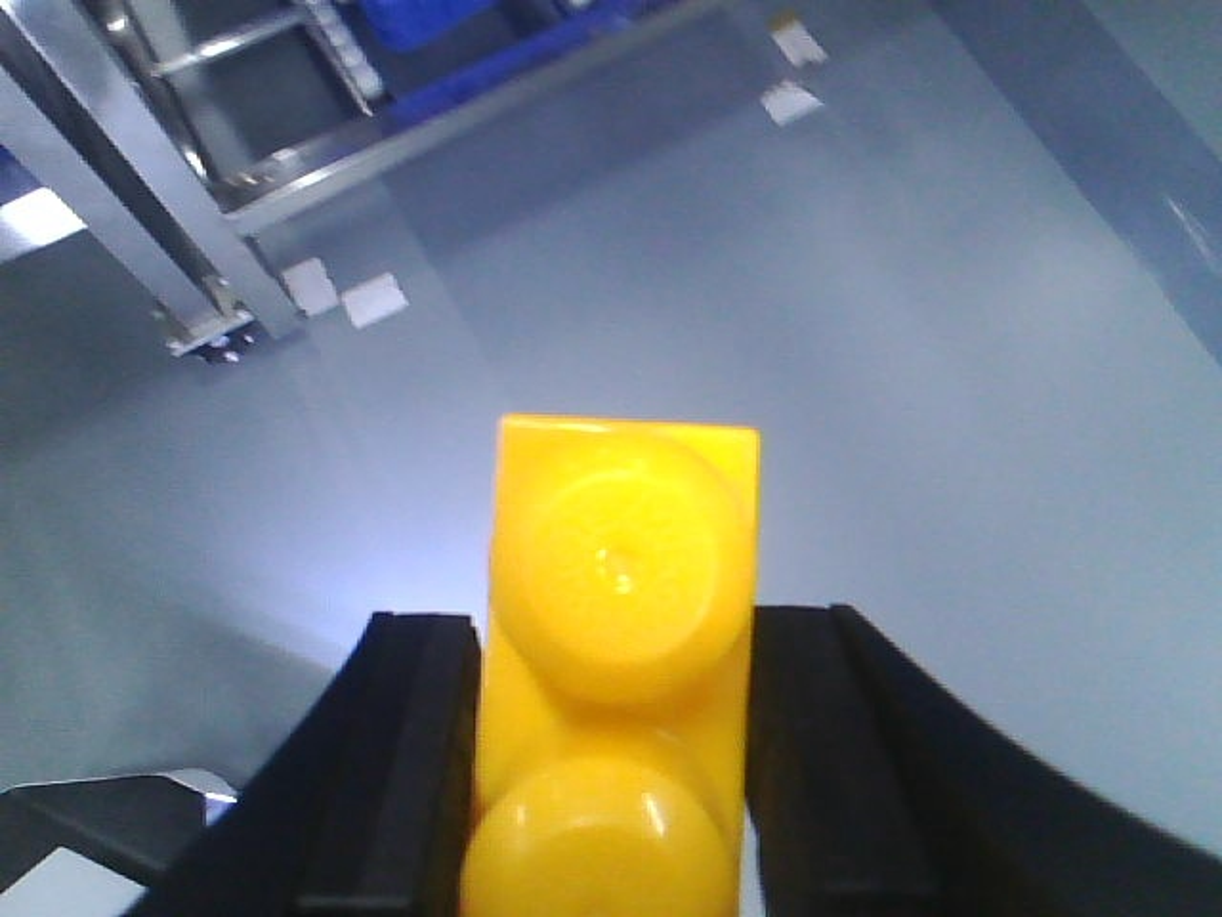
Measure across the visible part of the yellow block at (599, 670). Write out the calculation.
Physical size ≈ 3.2 cm
Endpoints: (483, 664), (748, 678)
Size in pixels = sqrt((748 - 483)^2 + (678 - 664)^2) = 265 px
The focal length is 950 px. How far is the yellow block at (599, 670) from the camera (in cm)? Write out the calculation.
Distance = focal length * physical size / size in pixels = 950 * 3.2 / 265 = 11.5 cm
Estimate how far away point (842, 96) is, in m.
1.302
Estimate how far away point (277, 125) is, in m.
1.234
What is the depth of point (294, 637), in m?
1.051
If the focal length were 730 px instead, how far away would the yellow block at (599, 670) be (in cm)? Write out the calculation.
Distance = focal length * physical size / size in pixels = 730 * 3.2 / 265 = 8.8 cm
